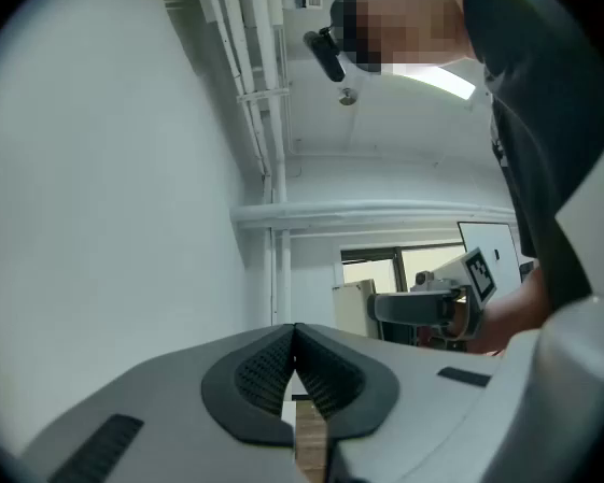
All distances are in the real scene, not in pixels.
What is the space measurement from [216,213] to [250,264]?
809 millimetres

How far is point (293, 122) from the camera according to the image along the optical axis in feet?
5.977

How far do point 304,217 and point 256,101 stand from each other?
3.817ft

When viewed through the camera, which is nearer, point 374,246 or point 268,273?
point 268,273

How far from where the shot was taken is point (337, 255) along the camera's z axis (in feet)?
6.418

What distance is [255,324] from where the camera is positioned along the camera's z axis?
164.4cm

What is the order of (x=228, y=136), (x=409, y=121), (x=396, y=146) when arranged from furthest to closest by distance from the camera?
(x=396, y=146) → (x=409, y=121) → (x=228, y=136)

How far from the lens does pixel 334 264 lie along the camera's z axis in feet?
6.300

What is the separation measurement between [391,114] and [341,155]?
89.1 cm

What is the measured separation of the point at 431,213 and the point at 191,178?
2.306 metres

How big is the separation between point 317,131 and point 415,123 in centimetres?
142.2

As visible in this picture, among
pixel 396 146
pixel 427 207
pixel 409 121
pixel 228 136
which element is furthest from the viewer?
pixel 396 146

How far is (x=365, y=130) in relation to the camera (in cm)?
196.6

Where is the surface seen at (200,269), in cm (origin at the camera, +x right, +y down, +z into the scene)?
(-64.8, 17.5, 92.6)

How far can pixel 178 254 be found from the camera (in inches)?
28.67

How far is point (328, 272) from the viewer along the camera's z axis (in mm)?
1883

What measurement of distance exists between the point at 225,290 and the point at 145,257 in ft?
2.644

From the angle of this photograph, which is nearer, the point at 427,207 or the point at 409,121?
the point at 427,207

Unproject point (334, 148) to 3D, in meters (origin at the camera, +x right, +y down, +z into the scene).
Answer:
(0.484, -1.383, 2.239)

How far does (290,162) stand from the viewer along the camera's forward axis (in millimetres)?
2111

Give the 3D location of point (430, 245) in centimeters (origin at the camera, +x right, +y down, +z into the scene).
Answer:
(207.6, 4.8, 226.1)

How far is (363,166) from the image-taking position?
2.179m

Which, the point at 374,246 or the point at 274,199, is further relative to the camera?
the point at 374,246
